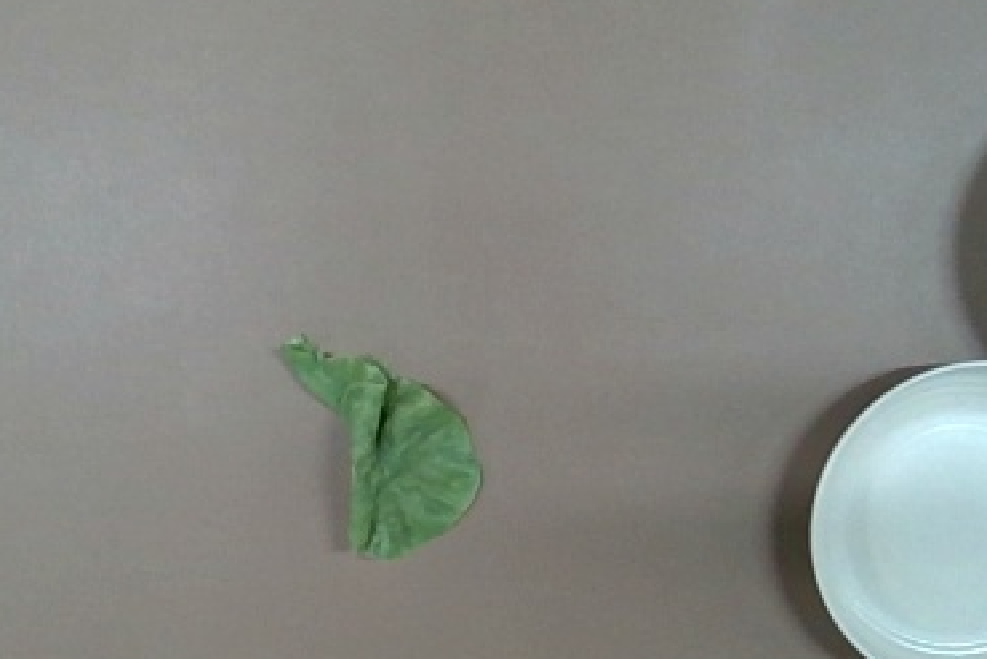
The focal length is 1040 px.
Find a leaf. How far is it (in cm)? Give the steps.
Position in the image: (414, 454)
Edges: (363, 355), (429, 541)
Apparent size = sqrt((429 - 363)^2 + (541 - 355)^2) = 197 px
Real size ≈ 12.0 cm
Depth = focal length * real size / apparent size = 1040 * 12.0 / 197 = 63.4 cm
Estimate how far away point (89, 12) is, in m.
0.612
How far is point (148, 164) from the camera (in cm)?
61.7
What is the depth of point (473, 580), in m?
0.630
